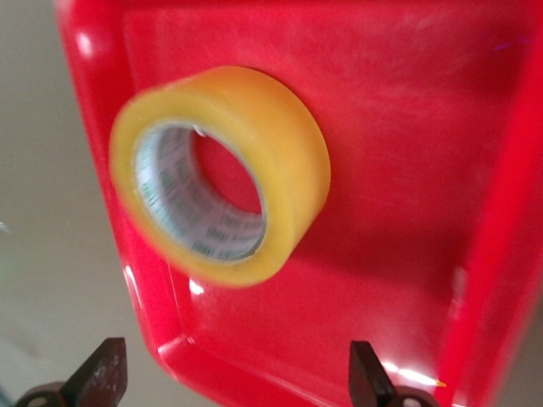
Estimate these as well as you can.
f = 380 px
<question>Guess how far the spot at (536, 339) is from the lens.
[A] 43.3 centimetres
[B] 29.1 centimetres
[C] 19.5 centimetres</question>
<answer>C</answer>
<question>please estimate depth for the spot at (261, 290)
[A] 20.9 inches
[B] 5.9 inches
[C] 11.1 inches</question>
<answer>C</answer>
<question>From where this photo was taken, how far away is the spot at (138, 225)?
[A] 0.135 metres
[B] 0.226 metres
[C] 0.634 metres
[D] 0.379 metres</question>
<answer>B</answer>
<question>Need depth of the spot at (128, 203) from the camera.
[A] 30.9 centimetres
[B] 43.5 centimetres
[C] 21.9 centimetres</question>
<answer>C</answer>
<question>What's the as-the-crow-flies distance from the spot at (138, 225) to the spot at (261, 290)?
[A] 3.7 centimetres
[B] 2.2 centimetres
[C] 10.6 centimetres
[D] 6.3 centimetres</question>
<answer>C</answer>
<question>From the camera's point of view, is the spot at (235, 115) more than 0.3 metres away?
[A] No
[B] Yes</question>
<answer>A</answer>
